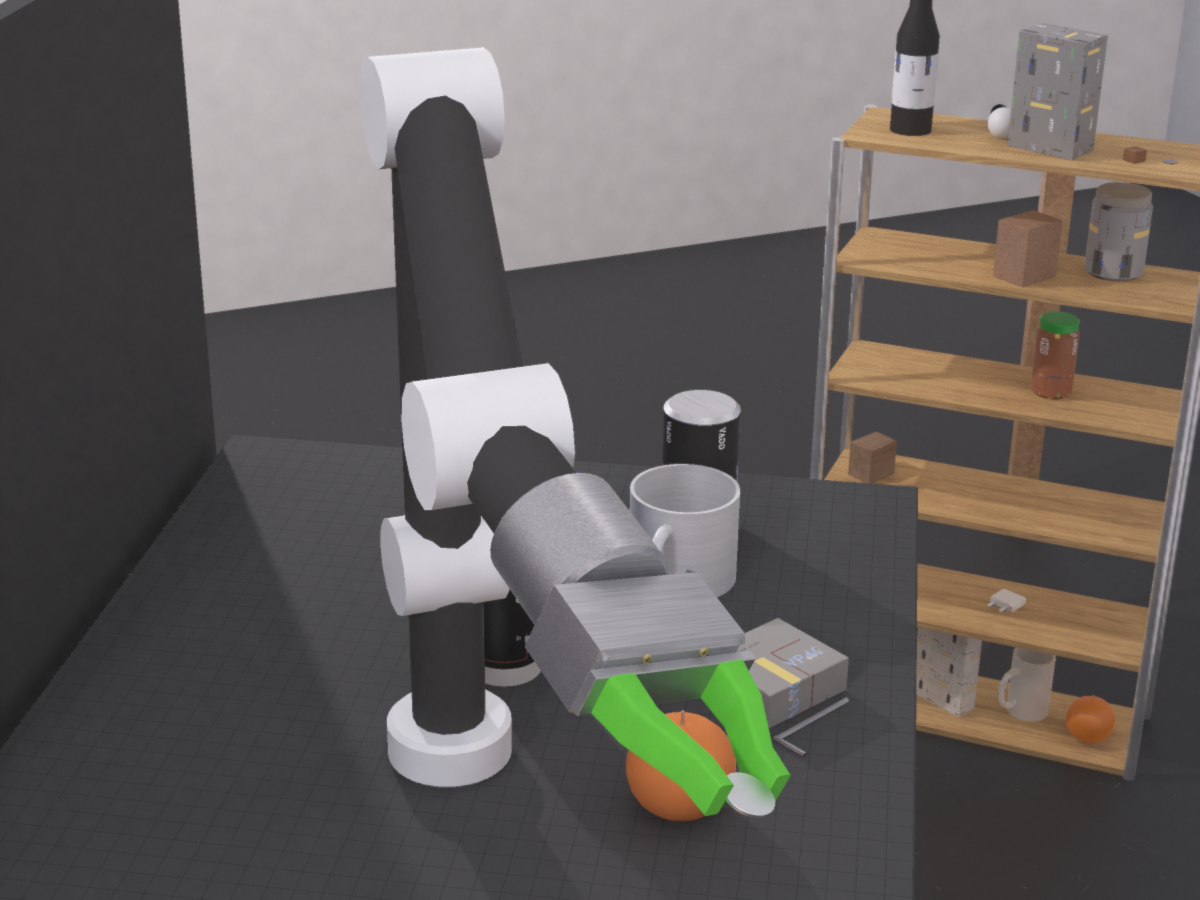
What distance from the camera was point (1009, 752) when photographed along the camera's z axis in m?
3.08

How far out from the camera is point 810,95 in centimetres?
510.6

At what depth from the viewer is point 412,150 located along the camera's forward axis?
3.781 feet

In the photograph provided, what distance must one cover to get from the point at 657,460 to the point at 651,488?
2.34 m

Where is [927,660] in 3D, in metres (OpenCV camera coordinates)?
(0.528, 0.340, 3.161)

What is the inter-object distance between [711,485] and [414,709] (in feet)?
1.26

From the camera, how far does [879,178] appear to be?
529.9cm

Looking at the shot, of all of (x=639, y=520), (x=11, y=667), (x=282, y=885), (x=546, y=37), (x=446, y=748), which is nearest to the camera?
(x=282, y=885)

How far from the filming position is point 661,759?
2.855 feet

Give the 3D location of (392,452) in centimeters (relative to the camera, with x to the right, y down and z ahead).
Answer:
(-19.7, 0.2, 186.5)

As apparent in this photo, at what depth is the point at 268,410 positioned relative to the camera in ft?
13.76

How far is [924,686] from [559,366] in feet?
4.91

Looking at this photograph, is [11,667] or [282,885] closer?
[282,885]

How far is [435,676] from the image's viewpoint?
1.36 meters

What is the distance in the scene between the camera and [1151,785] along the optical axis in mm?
3004

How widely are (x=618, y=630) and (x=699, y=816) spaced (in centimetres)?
47.1

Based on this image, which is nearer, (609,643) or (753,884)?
(609,643)
